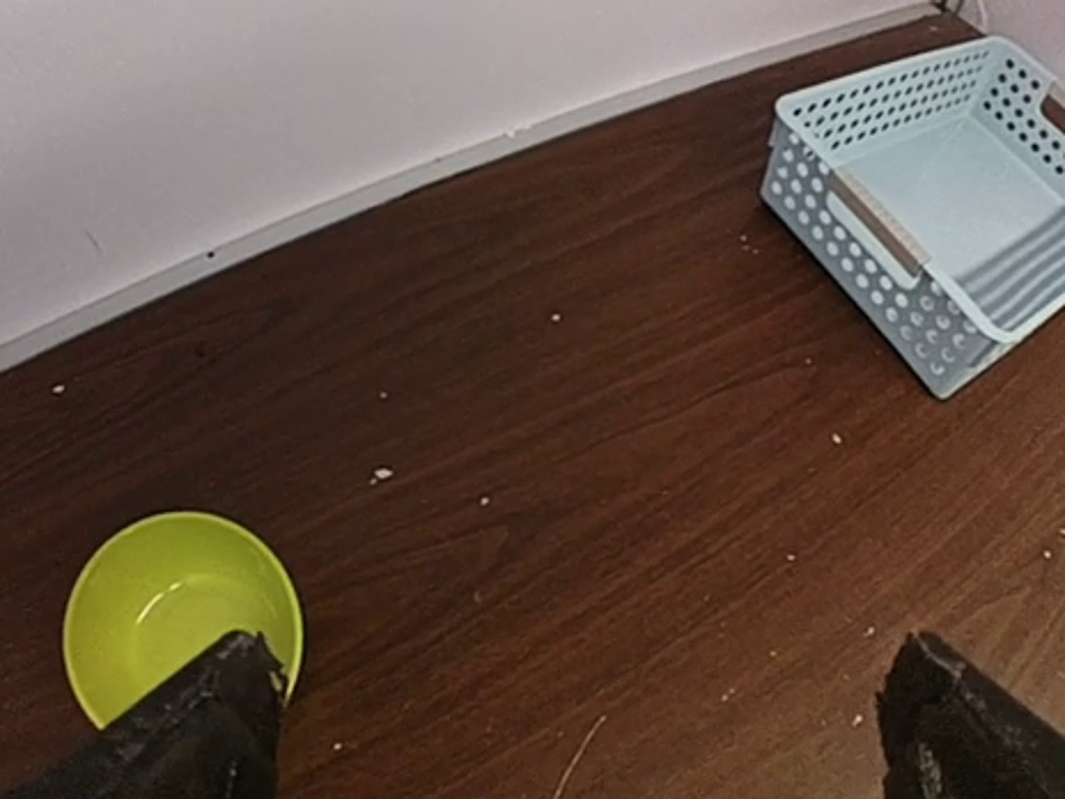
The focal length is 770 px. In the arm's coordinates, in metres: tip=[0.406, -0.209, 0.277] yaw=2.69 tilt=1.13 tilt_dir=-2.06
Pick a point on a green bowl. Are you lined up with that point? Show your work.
Green bowl: pixel (180, 579)
Spot straight below the gripper: (534, 791)
Offset right in the image ≈ -0.172 m
Offset up in the image ≈ 0.080 m
Image right, in the arm's axes = (cos(yaw), sin(yaw)) = (cos(2.69), sin(2.69)) = (-0.900, 0.436)
Image up, in the arm's axes = (-sin(yaw), cos(yaw)) = (-0.436, -0.900)
Move = offset right * image right + offset up * image up = -0.172 * (-0.900, 0.436) + 0.080 * (-0.436, -0.900) = (0.120, -0.147) m
Goal = tip + move = (0.406, -0.209) + (0.120, -0.147) = (0.526, -0.356) m
Distance to move = sqrt(0.120^2 + (-0.147)^2) = 0.190 m
Lined up (within 0.02 m)? 0.190 >= 0.02, so no
